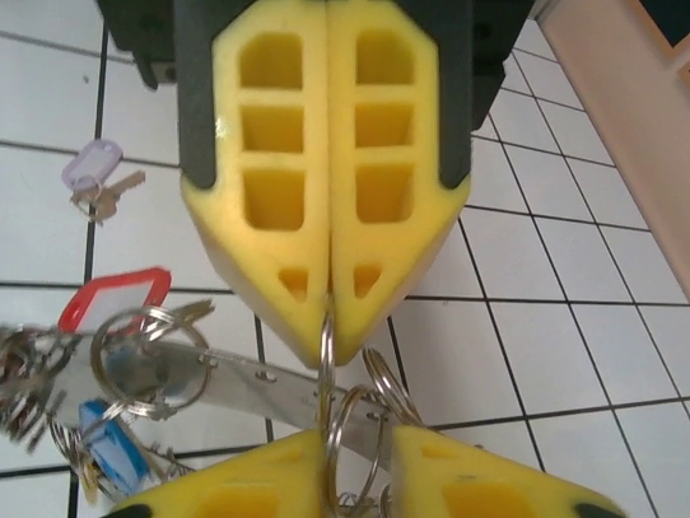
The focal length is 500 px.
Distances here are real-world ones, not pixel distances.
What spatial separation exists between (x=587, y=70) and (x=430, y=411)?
638mm

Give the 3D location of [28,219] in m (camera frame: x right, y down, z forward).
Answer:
(-0.187, -0.023, 0.297)

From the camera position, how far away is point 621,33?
2.310ft

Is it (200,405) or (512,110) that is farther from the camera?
(512,110)

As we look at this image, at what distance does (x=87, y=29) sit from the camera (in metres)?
0.393

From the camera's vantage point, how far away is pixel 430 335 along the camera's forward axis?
378 millimetres

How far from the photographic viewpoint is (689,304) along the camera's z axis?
55.5 centimetres

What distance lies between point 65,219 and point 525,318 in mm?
356

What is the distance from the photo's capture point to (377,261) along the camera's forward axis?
0.286 feet

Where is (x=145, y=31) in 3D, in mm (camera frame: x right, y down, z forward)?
(-47, -53, 119)

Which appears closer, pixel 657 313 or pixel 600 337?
pixel 600 337

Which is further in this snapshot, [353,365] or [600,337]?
[600,337]

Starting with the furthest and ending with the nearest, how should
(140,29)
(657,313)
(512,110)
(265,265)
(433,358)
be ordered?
(512,110), (657,313), (433,358), (140,29), (265,265)

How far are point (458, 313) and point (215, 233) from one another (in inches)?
13.38

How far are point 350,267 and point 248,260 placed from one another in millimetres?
17

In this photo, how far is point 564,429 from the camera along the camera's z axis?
0.385 meters

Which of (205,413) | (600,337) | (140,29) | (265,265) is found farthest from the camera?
(600,337)

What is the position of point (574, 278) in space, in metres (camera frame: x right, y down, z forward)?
(0.226, 0.019, 0.490)

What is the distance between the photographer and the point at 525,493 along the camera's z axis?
0.217 ft

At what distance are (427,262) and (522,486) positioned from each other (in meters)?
0.041

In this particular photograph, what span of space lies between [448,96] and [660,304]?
1.808ft

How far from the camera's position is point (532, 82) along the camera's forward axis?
675 millimetres

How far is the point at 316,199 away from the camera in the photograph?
0.284ft
